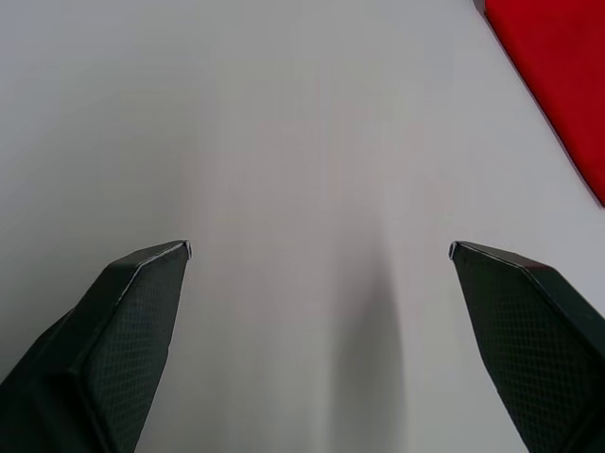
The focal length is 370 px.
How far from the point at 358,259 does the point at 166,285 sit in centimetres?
6.2

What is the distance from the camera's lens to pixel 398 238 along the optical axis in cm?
12.9

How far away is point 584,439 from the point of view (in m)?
0.056

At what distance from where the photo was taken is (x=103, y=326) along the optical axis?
58 millimetres

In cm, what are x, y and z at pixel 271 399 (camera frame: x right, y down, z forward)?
(-0.8, 4.4, 9.3)

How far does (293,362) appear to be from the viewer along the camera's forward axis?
0.100m

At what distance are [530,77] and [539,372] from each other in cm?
21.2

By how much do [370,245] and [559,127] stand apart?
15.5 cm

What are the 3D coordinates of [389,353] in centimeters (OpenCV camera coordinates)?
(2.5, 3.8, 10.8)

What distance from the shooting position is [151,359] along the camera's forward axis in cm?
7.3

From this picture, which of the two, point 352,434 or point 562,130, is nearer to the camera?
point 352,434

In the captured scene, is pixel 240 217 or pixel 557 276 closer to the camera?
pixel 557 276

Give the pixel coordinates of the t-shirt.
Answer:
[557,75]

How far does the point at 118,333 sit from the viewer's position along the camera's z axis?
0.199 feet

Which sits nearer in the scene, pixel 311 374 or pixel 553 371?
pixel 553 371

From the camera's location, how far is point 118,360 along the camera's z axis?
6.1cm

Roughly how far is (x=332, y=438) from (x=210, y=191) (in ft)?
0.258

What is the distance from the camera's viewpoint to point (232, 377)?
0.299 feet
